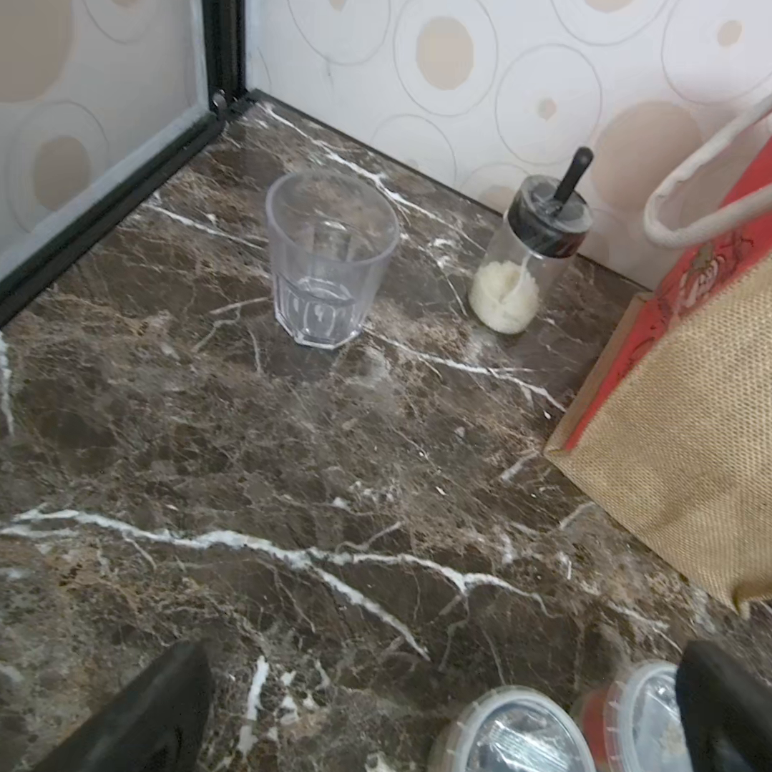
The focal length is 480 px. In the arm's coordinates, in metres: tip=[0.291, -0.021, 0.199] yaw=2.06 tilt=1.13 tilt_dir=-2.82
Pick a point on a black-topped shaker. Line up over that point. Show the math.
Black-topped shaker: at (530, 260)
Spot straight below the gripper: (319, 734)
Offset right in the image ≈ 0.107 m
Offset up in the image ≈ 0.282 m
Image right, in the arm's axes = (cos(yaw), sin(yaw)) = (cos(2.06), sin(2.06)) = (-0.470, 0.883)
Image up, in the arm's axes = (-sin(yaw), cos(yaw)) = (-0.883, -0.470)
Move = offset right * image right + offset up * image up = 0.107 * (-0.470, 0.883) + 0.282 * (-0.883, -0.470) = (-0.299, -0.038) m
Target = tip + move = (0.291, -0.021) + (-0.299, -0.038) = (-0.008, -0.059) m
Length of the move = sqrt((-0.299)^2 + (-0.038)^2) = 0.301 m
Lined up already (within 0.02 m)? 0.301 >= 0.02, so no
